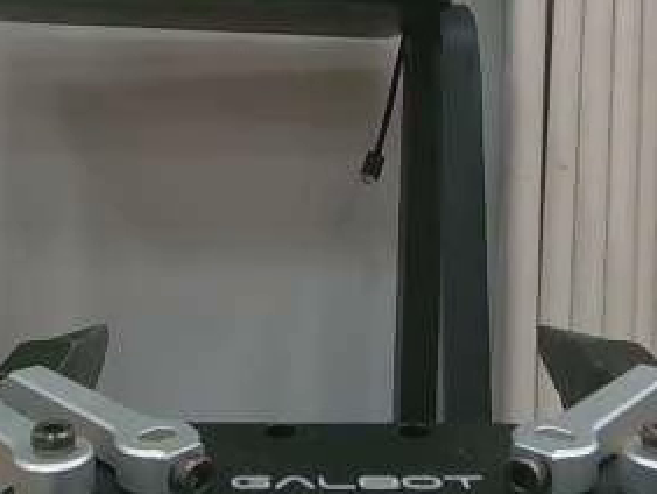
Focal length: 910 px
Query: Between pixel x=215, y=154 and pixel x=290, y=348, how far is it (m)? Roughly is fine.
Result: About 0.25 m.
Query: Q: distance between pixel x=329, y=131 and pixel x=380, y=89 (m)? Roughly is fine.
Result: About 0.08 m.
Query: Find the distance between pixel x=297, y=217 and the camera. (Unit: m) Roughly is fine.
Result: About 1.10 m.
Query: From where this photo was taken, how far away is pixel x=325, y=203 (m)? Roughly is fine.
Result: About 1.11 m.
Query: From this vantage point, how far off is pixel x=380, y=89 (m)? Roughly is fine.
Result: About 1.10 m.
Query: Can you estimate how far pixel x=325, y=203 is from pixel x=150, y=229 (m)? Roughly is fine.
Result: About 0.21 m.
